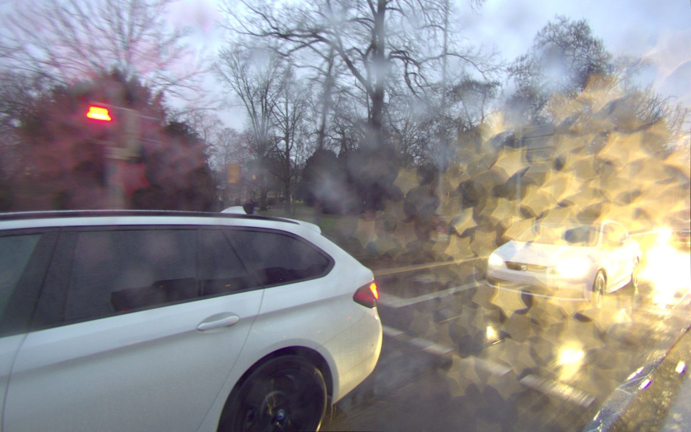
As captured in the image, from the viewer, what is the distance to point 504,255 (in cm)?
646

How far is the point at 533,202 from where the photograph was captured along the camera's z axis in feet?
68.8

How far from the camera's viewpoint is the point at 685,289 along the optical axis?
7.01 m

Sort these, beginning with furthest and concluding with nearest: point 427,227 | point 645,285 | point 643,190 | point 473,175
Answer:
point 643,190 → point 473,175 → point 427,227 → point 645,285

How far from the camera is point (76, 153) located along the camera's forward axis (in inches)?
722

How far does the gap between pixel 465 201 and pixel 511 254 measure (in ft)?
41.0

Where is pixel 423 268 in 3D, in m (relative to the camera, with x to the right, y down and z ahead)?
(2.20, 1.45, 9.48)

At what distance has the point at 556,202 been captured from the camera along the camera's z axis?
21278mm

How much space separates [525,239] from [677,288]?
3.25 metres

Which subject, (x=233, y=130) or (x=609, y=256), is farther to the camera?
(x=233, y=130)

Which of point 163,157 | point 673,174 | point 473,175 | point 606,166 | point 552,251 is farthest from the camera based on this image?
point 673,174

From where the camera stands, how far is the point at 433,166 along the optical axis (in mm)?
37024

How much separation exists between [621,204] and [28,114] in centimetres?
4622

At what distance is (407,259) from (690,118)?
161ft

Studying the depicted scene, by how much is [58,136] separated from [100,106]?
16.5m

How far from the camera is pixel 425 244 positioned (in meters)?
10.7

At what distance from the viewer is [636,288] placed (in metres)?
7.08

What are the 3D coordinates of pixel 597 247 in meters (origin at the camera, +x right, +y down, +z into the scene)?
(4.34, 0.57, 6.03)

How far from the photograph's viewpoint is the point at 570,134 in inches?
886

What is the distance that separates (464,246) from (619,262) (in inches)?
220

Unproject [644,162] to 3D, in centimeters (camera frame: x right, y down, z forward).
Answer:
(2578, -399, 3036)

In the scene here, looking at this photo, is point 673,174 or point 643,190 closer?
point 643,190

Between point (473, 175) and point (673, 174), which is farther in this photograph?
point (673, 174)
